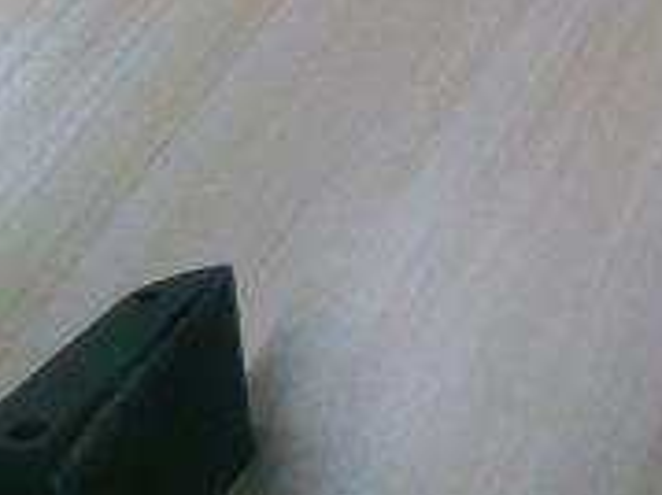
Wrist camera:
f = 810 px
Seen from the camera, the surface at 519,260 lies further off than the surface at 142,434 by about 4.1 cm.
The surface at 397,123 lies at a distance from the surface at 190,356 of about 6.1 cm.
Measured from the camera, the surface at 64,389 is 6.9 cm away.
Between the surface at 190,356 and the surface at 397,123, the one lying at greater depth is the surface at 397,123.
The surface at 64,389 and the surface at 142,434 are 0.7 cm apart.
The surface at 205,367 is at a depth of 8.2 cm.
